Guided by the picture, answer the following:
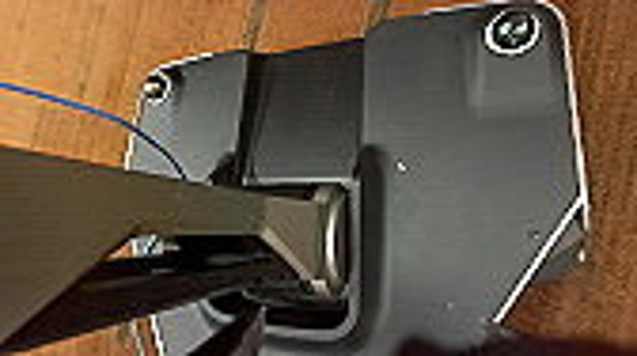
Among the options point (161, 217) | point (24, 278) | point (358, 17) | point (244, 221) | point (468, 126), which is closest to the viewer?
point (24, 278)

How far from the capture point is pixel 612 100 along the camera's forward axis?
21.69 inches

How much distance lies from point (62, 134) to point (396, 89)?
1156 millimetres

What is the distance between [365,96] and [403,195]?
0.456 ft

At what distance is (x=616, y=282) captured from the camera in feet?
1.743

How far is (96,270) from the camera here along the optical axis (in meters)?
0.190

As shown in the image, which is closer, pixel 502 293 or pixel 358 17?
pixel 502 293

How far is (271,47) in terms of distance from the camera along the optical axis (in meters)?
0.850

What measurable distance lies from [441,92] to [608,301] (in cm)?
44.4

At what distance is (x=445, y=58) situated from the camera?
418 mm

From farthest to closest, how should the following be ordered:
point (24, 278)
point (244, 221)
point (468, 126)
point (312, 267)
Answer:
point (468, 126), point (312, 267), point (244, 221), point (24, 278)

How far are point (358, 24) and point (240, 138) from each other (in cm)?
43.1

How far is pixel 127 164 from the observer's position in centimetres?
58.1

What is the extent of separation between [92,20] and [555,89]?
4.297 feet

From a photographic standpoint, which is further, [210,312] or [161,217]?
[210,312]

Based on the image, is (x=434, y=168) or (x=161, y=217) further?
(x=434, y=168)

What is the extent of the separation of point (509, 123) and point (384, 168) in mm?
144

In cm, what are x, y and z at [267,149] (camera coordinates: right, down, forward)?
(-7.6, -4.3, 51.7)

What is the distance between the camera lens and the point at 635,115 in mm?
534

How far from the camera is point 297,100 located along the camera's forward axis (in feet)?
1.721

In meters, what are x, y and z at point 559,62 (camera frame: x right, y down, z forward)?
(0.262, -0.126, 0.372)

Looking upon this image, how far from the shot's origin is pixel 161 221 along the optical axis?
0.571 feet

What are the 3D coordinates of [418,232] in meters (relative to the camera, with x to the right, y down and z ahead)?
(0.113, 0.062, 0.383)
